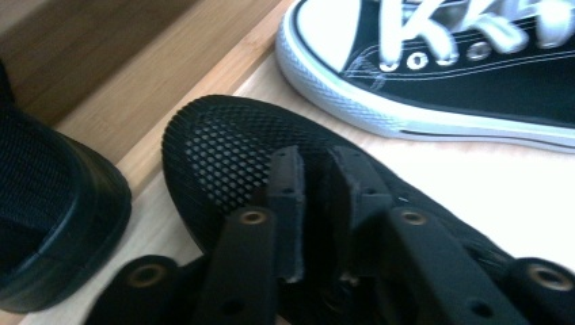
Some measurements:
range offset pixel [115, 49] behind pixel [95, 230]	8 centimetres.
closer one (pixel [514, 229], pixel [200, 268])	Pixel [200, 268].
pixel [506, 104] camera depth	17 centimetres.
pixel [72, 182] depth estimate	13 centimetres.
distance from pixel [95, 230] to pixel [450, 57]	21 centimetres.
viewer distance to pixel [450, 57]	17 centimetres.
point-to-point distance pixel [115, 49]–pixel [506, 104]	27 centimetres.
